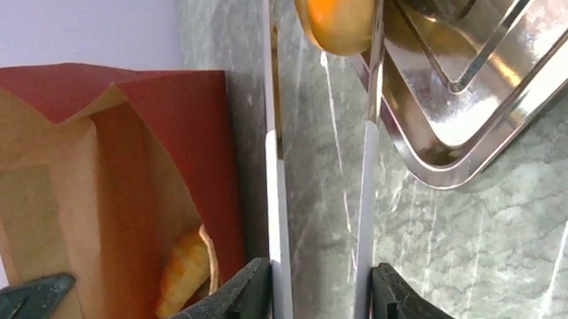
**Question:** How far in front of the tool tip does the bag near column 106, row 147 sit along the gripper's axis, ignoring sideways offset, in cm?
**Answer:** 23.0 cm

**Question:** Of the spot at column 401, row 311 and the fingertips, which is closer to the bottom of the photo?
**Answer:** the spot at column 401, row 311

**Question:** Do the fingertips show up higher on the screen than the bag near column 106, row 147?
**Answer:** no

